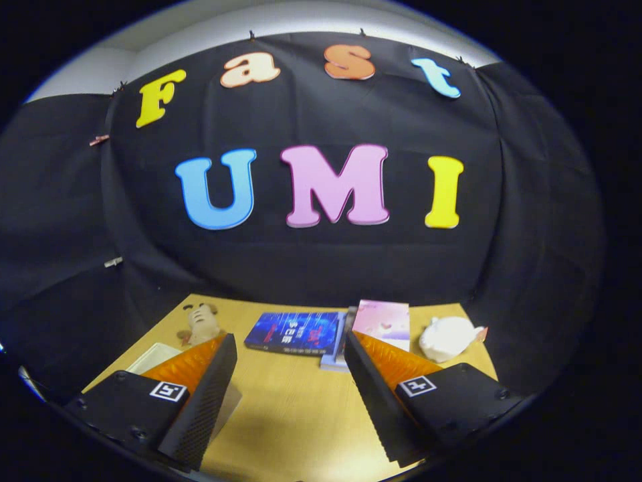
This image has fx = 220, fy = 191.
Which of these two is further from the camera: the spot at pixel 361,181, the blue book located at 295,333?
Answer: The spot at pixel 361,181 sits farther back.
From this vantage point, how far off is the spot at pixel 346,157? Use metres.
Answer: Estimated at 0.683 metres.
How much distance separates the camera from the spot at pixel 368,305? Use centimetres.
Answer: Roughly 61.3 centimetres.
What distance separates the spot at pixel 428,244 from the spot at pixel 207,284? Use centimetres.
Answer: Best guess: 96.4 centimetres.
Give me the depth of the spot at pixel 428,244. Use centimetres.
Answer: The depth is 76.4 centimetres.
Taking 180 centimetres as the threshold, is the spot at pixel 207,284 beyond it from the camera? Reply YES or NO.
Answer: NO.
